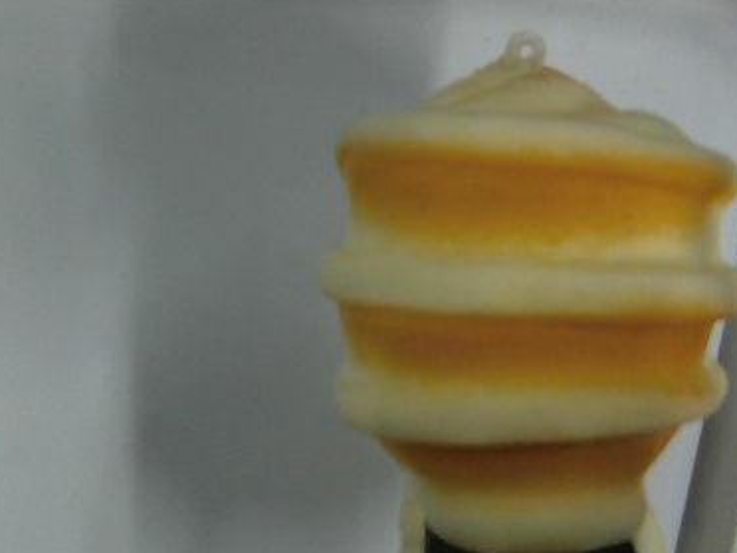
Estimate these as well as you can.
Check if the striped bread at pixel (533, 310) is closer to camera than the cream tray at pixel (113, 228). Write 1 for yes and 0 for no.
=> 1
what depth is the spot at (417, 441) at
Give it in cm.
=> around 12.6 cm
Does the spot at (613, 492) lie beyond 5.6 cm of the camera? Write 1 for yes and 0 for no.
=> 1
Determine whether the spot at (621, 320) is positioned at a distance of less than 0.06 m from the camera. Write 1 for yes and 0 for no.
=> 0
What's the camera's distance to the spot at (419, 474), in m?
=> around 0.132 m
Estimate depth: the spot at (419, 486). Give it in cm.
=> around 13.4 cm
